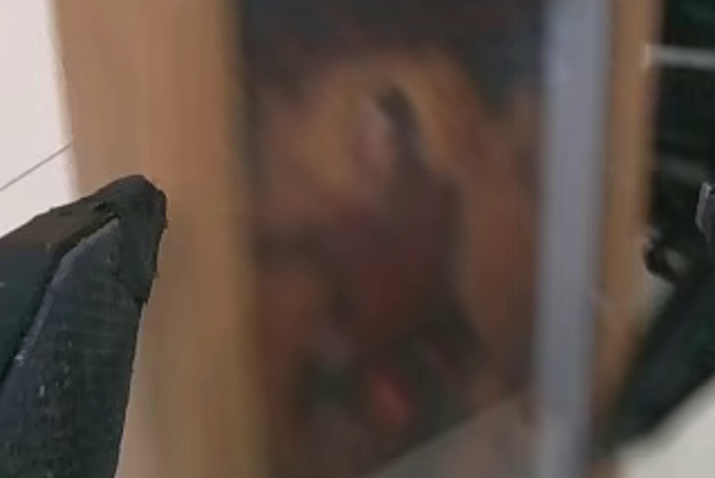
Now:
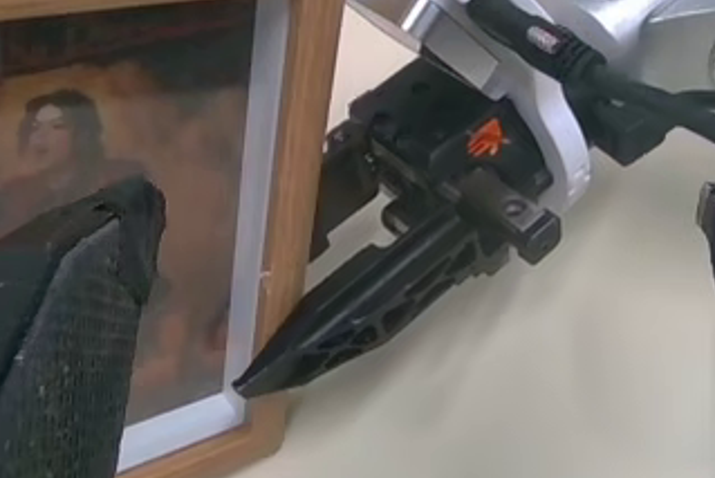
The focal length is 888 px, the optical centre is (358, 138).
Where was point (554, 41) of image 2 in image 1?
moved
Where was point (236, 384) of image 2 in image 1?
moved
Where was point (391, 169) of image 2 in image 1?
moved
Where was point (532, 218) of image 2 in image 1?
moved
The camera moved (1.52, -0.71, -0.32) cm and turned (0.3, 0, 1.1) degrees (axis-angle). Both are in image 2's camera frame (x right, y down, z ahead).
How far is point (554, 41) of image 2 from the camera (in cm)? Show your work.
Same point in image 1: it moved, so can't triangulate
Estimated depth ≈ 19.7 cm
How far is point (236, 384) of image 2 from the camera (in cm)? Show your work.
Same point in image 1: it moved, so can't triangulate
Estimated depth ≈ 22.0 cm
